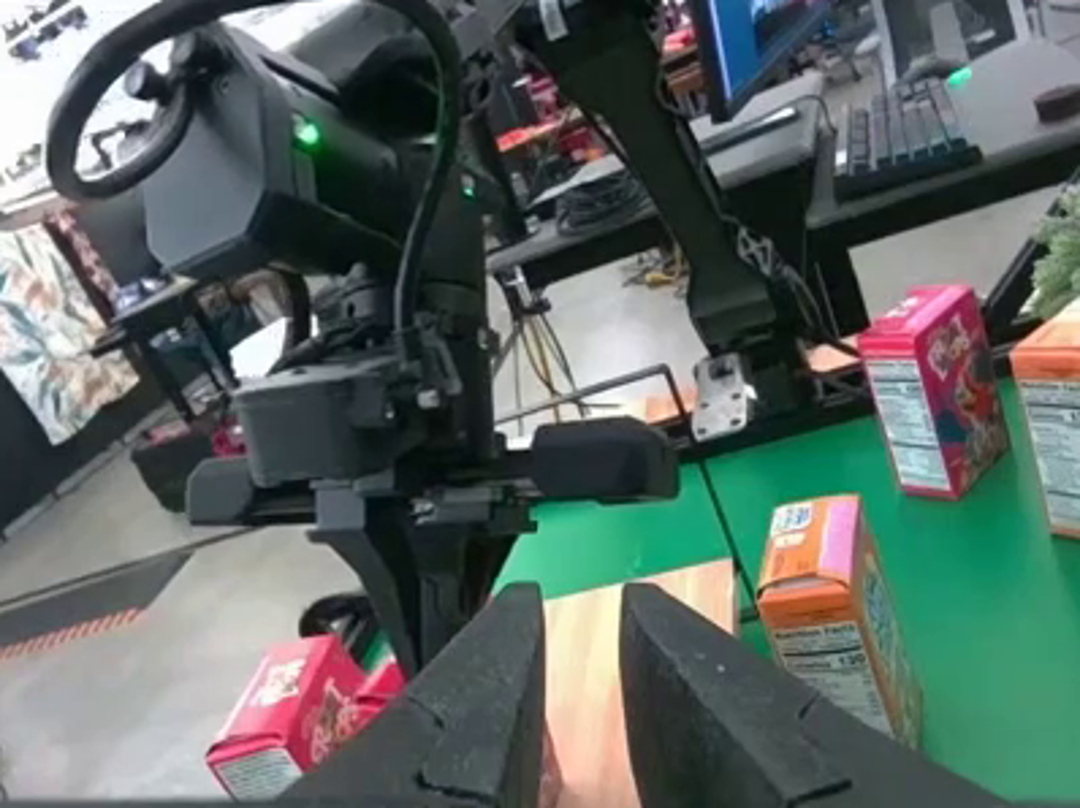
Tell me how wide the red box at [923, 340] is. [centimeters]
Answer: 8.0 centimeters
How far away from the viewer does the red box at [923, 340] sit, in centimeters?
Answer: 54.2 centimeters
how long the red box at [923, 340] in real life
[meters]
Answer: 0.137 meters
